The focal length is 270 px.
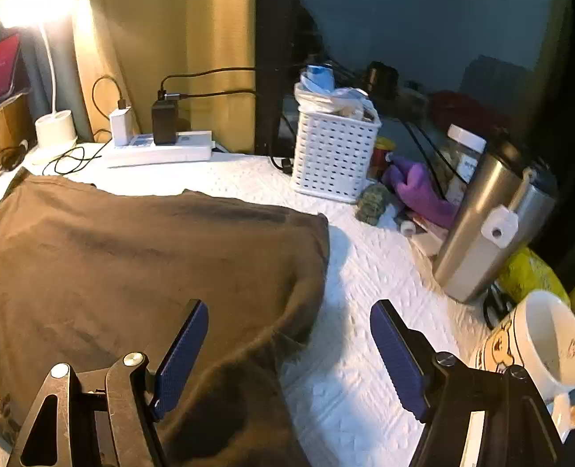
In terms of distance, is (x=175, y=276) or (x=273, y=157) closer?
(x=175, y=276)

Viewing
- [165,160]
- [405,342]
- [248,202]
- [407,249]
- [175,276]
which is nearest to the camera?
[405,342]

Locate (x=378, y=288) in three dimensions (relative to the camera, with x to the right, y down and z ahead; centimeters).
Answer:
(8.8, 5.4, 25.1)

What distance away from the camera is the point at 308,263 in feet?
0.814

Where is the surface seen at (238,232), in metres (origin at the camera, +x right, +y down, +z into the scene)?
(-0.050, -0.001, 0.276)

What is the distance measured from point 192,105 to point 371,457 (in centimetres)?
50.1

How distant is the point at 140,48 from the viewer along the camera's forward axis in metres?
0.312

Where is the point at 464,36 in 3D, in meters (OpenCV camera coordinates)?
(0.419, -0.468, 0.416)

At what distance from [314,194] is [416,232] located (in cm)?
14.1

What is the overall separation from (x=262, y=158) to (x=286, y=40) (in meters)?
0.194

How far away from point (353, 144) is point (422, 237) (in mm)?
138

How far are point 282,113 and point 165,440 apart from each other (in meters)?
0.408

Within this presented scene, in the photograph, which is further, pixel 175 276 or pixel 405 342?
pixel 175 276

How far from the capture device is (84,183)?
304 millimetres

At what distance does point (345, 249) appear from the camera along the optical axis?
0.289 m

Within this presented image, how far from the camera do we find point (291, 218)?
0.960ft

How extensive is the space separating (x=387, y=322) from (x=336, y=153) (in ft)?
0.846

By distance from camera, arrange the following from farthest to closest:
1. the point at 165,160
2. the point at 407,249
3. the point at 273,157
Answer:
the point at 273,157 → the point at 165,160 → the point at 407,249

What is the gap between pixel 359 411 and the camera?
16.1 centimetres

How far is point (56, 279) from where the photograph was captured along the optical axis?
196 mm

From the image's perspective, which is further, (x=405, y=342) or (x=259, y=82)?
(x=259, y=82)

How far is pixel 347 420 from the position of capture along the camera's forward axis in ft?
0.510

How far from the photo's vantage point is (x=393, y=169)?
371 mm
